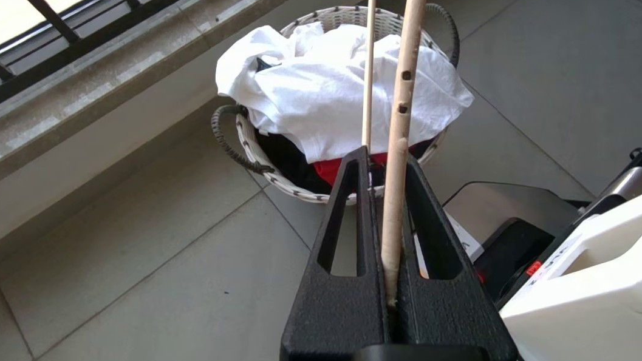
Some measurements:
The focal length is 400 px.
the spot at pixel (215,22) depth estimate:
0.836 m
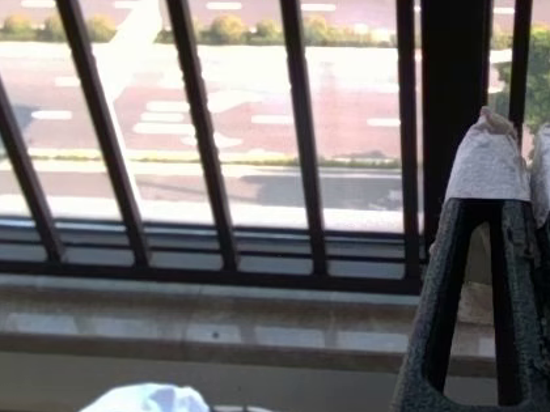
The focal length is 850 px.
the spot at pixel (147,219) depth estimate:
1.308 m
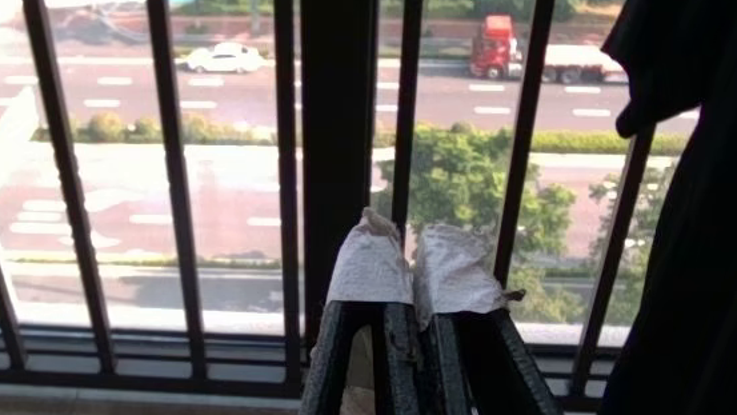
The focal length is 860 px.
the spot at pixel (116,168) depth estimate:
1.050 m
